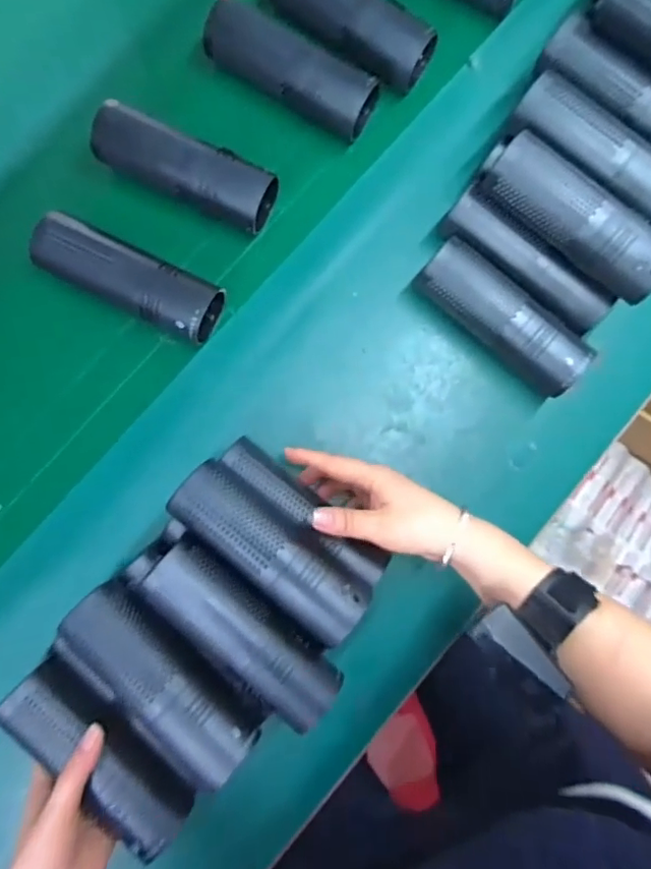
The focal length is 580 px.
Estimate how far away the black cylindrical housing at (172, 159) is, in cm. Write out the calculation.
Endpoints: (91, 125), (272, 208)
Physical size ≈ 17.7 cm
Size in the image = √((272 - 91)² + (208 - 125)²) = 199 px
Distance from the camera = focal length · physical size / size in the image = 580 · 17.7 / 199 = 51.6 cm
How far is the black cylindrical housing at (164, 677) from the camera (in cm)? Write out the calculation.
Endpoints: (76, 605), (238, 766)
Physical size ≈ 16.5 cm
Size in the image = √((238 - 76)² + (766 - 605)²) = 228 px
Distance from the camera = focal length · physical size / size in the image = 580 · 16.5 / 228 = 42.0 cm
